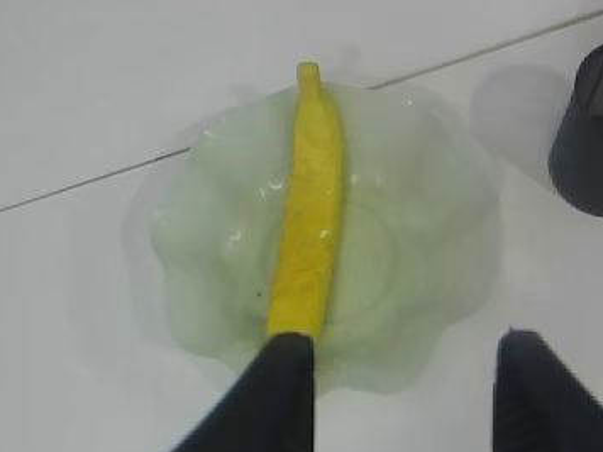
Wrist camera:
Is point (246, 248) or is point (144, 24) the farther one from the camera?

point (144, 24)

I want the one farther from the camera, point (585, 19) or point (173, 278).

point (585, 19)

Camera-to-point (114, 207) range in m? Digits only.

0.613

